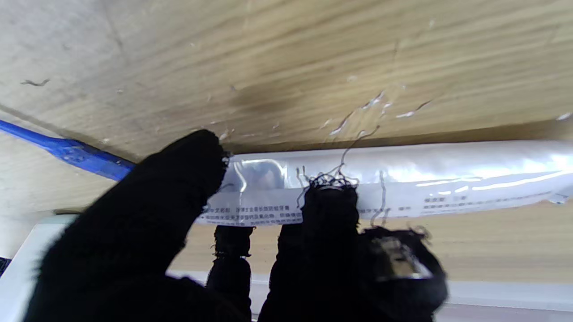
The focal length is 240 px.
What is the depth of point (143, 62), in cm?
9.5
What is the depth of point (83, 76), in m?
0.103
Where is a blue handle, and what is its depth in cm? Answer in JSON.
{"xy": [72, 151], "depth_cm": 13.8}
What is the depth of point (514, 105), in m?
0.093
